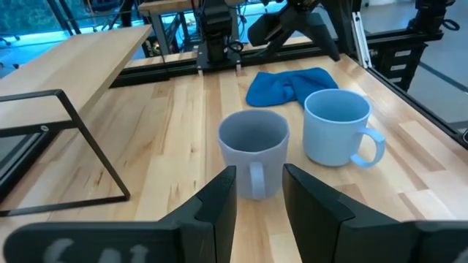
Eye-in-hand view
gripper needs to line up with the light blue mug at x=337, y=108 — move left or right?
right

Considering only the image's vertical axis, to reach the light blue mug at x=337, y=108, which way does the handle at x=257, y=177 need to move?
up

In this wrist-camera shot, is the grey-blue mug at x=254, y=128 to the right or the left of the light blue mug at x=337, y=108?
left

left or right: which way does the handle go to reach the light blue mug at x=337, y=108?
right

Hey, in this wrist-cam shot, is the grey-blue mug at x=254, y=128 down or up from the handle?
up

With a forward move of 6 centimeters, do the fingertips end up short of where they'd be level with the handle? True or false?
true

